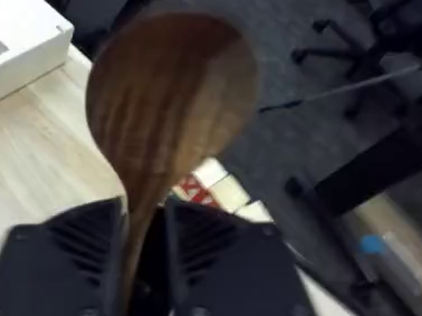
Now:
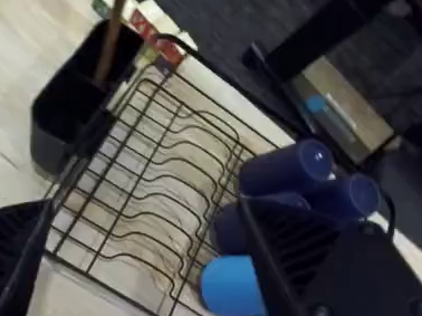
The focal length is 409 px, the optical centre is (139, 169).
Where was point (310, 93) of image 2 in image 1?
[365, 232]
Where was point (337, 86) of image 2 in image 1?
[396, 224]
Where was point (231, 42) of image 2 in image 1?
[273, 169]
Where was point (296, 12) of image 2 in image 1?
[343, 139]
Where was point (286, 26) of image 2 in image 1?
[331, 153]
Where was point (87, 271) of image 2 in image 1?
out of view
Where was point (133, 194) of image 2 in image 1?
out of view
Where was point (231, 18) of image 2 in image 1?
[273, 143]
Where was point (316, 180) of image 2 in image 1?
out of view
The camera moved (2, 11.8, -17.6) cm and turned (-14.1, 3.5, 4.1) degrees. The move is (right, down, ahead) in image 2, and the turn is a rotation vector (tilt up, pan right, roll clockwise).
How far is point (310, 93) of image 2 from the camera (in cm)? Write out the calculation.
Match in image 1: (365, 232)
Lens distortion: small
Corrected for the turn = (365, 232) rotated by (14.1, -3.5, -4.1) degrees = (333, 116)
Shift in x = 333 - 310 = 23 px
Pixels from centre = 333 - 139 = 194 px
Depth = (focal length * move right - pixels from centre * move ahead) / shift = (409 * 2 - 194 * (-17.6)) / 23 = (818 - (-3414.4)) / 23 = 4232.4 / 23 = 184.0 cm
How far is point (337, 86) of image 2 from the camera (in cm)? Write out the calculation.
Match in image 1: (396, 224)
Lens distortion: small
Corrected for the turn = (396, 224) rotated by (14.1, -3.5, -4.1) degrees = (363, 106)
Shift in x = 363 - 337 = 26 px
Pixels from centre = 363 - 139 = 224 px
Depth = (focal length * move right - pixels from centre * move ahead) / shift = (409 * 2 - 224 * (-17.6)) / 26 = (818 - (-3942.4)) / 26 = 4760.4 / 26 = 183.1 cm
